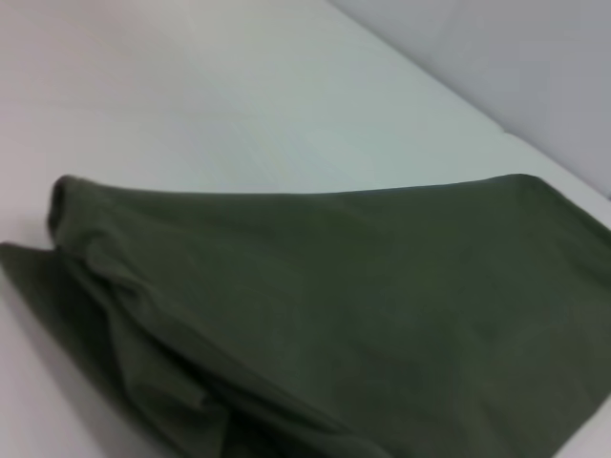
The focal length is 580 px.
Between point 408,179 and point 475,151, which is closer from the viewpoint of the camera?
point 408,179

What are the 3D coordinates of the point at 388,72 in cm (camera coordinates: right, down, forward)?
(13.5, -24.4, 88.6)

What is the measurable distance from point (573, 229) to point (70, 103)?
1.503ft

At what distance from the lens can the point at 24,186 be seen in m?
0.319

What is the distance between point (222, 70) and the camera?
59.5cm

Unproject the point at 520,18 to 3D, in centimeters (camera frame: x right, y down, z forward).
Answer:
(33.4, -32.2, 88.3)

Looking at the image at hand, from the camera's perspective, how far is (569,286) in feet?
1.543

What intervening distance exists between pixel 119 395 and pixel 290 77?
49.7cm

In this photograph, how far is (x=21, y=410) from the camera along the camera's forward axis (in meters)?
0.217

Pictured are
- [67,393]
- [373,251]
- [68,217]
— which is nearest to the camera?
[67,393]

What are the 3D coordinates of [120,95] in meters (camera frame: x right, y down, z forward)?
(-0.138, -0.106, 0.454)

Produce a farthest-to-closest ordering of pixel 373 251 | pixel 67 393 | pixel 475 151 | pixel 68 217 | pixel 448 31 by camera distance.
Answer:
pixel 448 31 → pixel 475 151 → pixel 373 251 → pixel 68 217 → pixel 67 393

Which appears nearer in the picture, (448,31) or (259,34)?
(259,34)

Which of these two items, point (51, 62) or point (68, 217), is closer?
point (68, 217)

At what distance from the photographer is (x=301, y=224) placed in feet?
1.251

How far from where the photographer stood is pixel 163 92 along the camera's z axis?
0.492m

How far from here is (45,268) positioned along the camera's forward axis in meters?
0.277

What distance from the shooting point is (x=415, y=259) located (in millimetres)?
408

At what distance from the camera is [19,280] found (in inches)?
10.45

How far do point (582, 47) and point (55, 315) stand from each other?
2.680 ft

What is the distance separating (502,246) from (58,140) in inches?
13.59

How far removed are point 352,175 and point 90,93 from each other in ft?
0.739

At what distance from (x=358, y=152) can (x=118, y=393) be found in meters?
0.384
